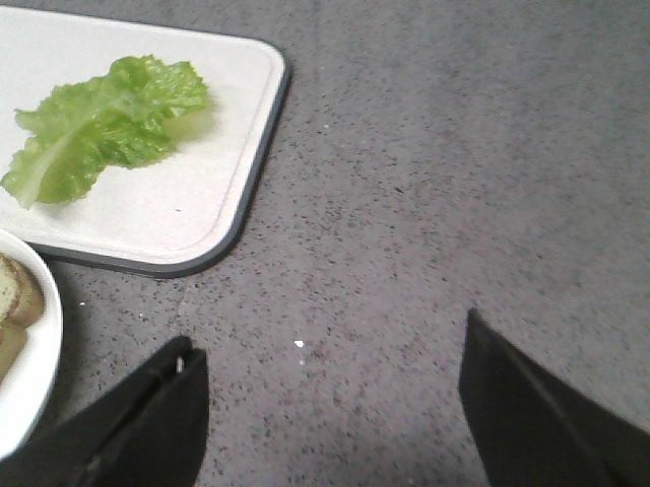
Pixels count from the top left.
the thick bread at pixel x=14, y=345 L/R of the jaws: left
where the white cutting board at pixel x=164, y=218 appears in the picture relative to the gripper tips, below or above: above
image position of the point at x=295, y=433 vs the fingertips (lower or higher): lower
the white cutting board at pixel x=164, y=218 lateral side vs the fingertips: left
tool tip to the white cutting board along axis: 0.206 metres
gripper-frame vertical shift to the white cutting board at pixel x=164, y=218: down: 0.034 metres
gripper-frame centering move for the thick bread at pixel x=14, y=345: left: 0.164 metres and down: 0.076 metres
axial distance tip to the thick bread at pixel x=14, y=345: 0.126 metres
